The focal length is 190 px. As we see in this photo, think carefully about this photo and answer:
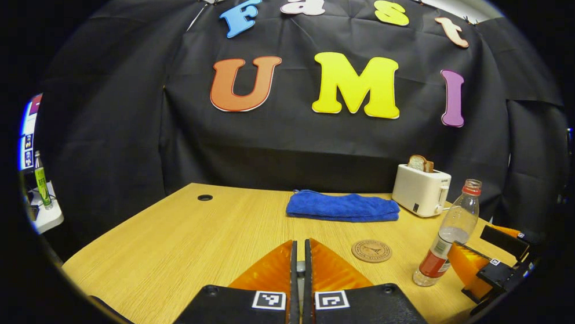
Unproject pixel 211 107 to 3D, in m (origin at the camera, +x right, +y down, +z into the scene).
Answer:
(-0.315, -0.255, 0.691)

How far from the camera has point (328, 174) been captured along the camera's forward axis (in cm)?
67.2

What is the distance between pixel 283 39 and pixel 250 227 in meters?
0.83

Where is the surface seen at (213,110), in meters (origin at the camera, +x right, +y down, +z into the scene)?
(-0.305, -0.239, 0.691)

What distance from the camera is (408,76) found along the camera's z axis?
567 mm

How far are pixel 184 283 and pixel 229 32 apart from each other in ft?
3.47

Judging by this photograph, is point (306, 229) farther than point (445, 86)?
No

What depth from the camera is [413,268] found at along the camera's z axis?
0.23m

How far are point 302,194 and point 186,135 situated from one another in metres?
0.57

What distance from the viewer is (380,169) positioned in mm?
644

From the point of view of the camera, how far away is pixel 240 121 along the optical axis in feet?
2.25

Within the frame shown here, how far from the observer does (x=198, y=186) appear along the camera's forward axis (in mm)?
700

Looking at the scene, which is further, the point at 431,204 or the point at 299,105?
the point at 299,105

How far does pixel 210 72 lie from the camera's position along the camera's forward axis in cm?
68.5

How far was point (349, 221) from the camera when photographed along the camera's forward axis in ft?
1.55

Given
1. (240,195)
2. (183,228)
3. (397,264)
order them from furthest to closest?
(240,195) > (183,228) > (397,264)

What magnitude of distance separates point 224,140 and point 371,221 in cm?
60.6
